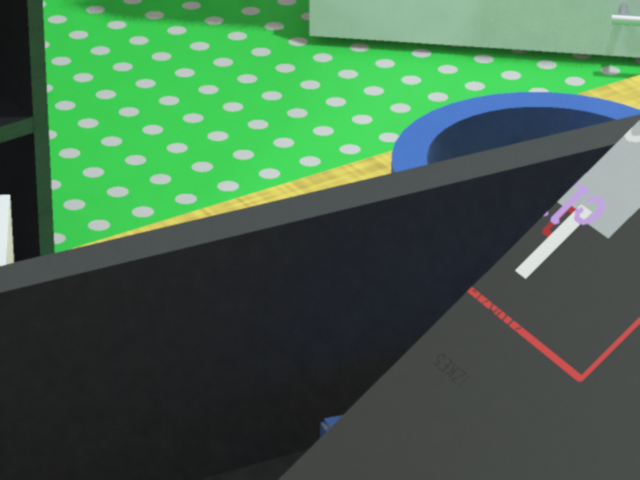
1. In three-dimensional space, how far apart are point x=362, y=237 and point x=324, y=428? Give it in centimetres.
5.1
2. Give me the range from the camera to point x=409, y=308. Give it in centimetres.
69.2
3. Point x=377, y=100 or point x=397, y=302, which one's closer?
point x=397, y=302
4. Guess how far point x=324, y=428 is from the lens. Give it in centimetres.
67.4
